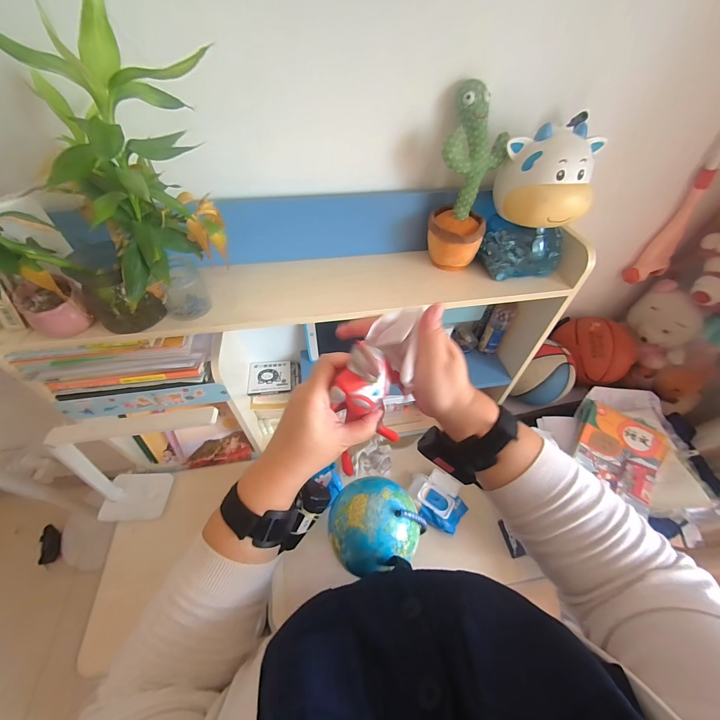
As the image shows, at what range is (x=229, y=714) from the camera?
202mm

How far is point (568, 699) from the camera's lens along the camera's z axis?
176 mm

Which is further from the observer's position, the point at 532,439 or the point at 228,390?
the point at 228,390

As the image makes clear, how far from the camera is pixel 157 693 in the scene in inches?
9.50

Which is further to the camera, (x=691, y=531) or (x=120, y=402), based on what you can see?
(x=691, y=531)

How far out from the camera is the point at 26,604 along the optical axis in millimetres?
1446

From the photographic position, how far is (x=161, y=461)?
0.950 metres

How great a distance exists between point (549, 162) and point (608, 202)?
66.5cm

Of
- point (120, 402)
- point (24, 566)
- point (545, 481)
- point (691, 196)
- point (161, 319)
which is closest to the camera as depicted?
point (545, 481)

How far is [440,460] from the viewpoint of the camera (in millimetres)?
345

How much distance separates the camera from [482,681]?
19.2 cm

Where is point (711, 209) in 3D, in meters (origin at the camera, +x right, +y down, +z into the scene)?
(1.006, -0.431, 0.881)

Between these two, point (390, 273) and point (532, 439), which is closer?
point (532, 439)

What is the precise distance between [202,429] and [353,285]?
60.7cm

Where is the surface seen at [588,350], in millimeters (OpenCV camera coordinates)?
(711, -30, 959)

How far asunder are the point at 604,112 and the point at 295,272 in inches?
38.78

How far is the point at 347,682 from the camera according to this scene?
192 mm

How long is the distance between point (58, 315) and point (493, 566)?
3.462 ft

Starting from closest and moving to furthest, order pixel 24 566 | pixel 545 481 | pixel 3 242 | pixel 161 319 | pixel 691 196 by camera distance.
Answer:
pixel 545 481
pixel 3 242
pixel 161 319
pixel 691 196
pixel 24 566

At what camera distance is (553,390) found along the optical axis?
0.891 m

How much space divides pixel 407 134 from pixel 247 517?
0.678 m

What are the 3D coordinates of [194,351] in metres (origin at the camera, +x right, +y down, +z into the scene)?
(-0.332, -0.017, 0.616)

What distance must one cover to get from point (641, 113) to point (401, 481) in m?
1.223
